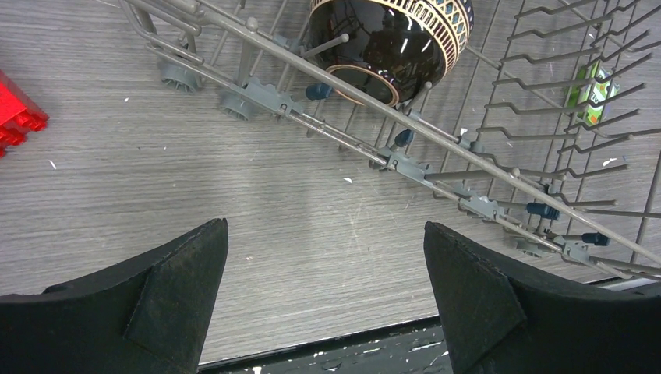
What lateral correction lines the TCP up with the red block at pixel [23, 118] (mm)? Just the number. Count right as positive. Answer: -197
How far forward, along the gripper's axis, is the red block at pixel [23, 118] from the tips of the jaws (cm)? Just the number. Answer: 9.2
